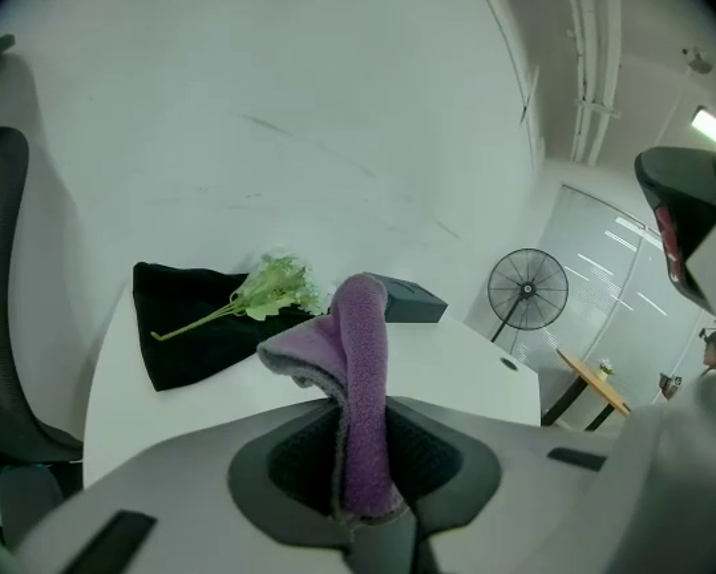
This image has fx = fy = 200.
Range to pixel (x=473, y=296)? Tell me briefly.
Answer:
The depth is 65.9 in.
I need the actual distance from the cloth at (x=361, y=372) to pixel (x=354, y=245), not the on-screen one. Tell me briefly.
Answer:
Straight line: 18.9 in.
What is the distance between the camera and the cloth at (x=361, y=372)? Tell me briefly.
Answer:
Around 3.8 in.
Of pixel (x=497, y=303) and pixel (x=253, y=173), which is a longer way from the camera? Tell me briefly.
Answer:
Pixel (x=497, y=303) is more distant.
